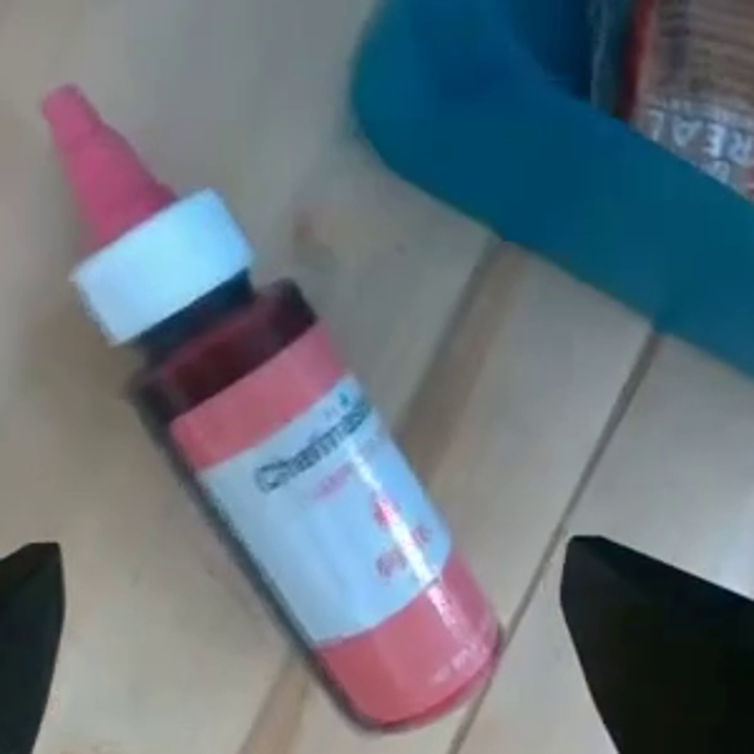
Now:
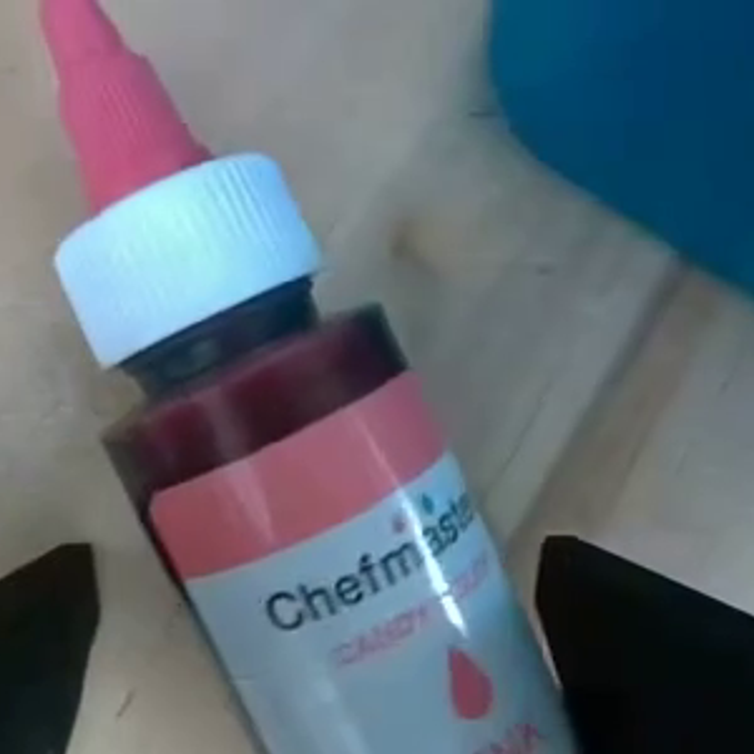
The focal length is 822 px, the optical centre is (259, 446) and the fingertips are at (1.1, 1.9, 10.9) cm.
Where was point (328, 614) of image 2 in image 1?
[292, 477]
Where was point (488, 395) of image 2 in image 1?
[372, 334]
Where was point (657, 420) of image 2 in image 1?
[487, 349]
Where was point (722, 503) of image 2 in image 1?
[534, 405]
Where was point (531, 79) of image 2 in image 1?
[386, 114]
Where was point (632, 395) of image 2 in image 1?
[468, 334]
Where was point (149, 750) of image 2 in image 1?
[165, 602]
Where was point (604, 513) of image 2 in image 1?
[455, 417]
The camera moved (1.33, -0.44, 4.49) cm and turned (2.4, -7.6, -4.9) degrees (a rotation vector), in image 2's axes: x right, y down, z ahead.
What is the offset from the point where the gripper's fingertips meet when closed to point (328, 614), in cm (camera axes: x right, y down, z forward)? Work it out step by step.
Match in image 1: (292, 477)
Lens distortion: small
Corrected for the turn = (292, 477) rotated by (-2.4, 7.6, 4.9) degrees = (398, 520)
Disparity in y = 520 − 614 = -94 px
Pixels from centre = 520 − 446 = 74 px
Depth = (focal length × move down − pixels from centre × move ahead) ÷ disparity = (822 × (-0.44) − 74 × 4.49) ÷ (-94) = (-361.68 − 332.26) ÷ (-94) = -693.94 ÷ (-94) = 7.4 cm
Right of the camera = (x − centre x) × depth ÷ focal length = (328 − 259) × 7.4 ÷ 822 = 0.6 cm
Down from the camera = (y − centre y) × depth ÷ focal length = (614 − 446) × 7.4 ÷ 822 = 1.5 cm
From the fingertips = (right, down, depth) − fingertips = (0.6, 1.5, 7.4) − (1.1, 1.9, 10.9) = (-0.5, -0.4, -3.5) cm
If I closed now, would that point be between the fingertips? maybe
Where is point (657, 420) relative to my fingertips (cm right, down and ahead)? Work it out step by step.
Match in image 1: (487, 349)
Lens distortion: small
Corrected for the turn = (487, 349) rotated by (-2.4, 7.6, 4.9) degrees = (615, 405)
Disparity in x = 615 − 657 = -42 px
Pixels from centre = 615 − 259 = 356 px
Depth = (focal length × move right − pixels from centre × move ahead) ÷ disparity = (822 × 1.33 − 356 × 4.49) ÷ (-42) = (1093.26 − 1598.44) ÷ (-42) = -505.18 ÷ (-42) = 12.0 cm
Right of the camera = (x − centre x) × depth ÷ focal length = (657 − 259) × 12.0 ÷ 822 = 5.8 cm
Down from the camera = (y − centre y) × depth ÷ focal length = (420 − 446) × 12.0 ÷ 822 = -0.4 cm
From the fingertips = (right, down, depth) − fingertips = (5.8, -0.4, 12.0) − (1.1, 1.9, 10.9) = (4.7, -2.3, 1.1) cm
If I closed now, would that point be between the fingertips? no
